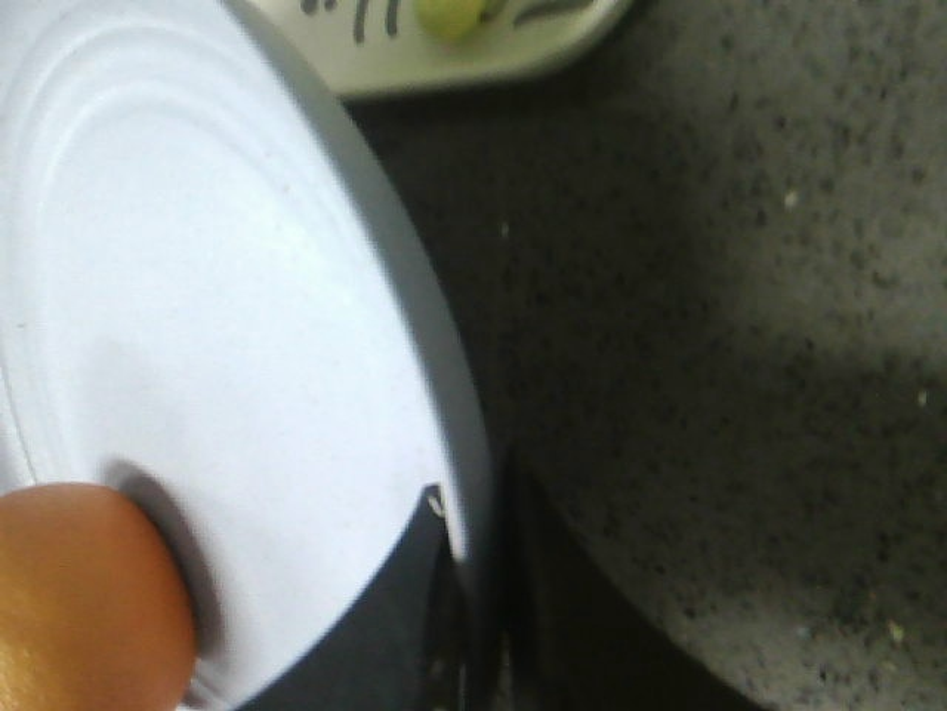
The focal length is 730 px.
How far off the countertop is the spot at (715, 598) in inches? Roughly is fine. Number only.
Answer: 0
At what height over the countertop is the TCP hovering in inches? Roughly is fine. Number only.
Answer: 2
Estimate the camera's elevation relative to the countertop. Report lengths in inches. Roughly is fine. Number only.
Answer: 6
